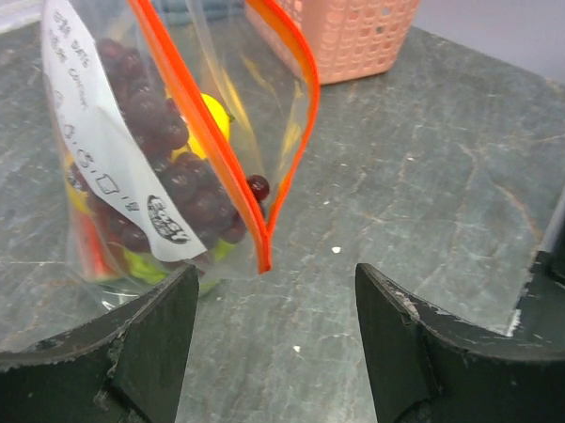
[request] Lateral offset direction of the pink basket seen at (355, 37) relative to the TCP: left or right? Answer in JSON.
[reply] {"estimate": "right"}
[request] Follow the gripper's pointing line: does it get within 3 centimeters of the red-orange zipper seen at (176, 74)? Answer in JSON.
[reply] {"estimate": false}
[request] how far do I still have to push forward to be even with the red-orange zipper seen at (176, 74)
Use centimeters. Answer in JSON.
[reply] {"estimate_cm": 5.0}
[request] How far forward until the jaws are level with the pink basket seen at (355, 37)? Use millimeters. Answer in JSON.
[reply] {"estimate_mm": 360}
